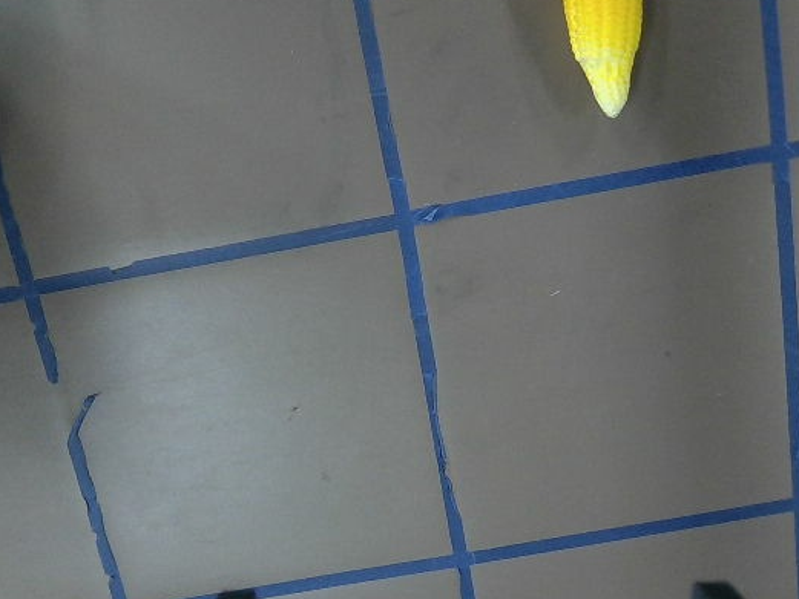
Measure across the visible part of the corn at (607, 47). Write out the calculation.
True size ≈ 3.7 cm
Opposite edges: (571, 47), (638, 47)
Size in the image = 638 - 571 = 67 px
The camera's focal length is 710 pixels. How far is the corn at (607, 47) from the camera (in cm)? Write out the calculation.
Distance from the camera = focal length · true size / size in the image = 710 · 3.7 / 67 = 39.2 cm
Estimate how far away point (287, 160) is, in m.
0.435
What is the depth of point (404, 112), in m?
0.429
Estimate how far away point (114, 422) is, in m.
0.473
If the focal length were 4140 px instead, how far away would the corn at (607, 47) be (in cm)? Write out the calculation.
Distance from the camera = focal length · true size / size in the image = 4140 · 3.7 / 67 = 228.6 cm
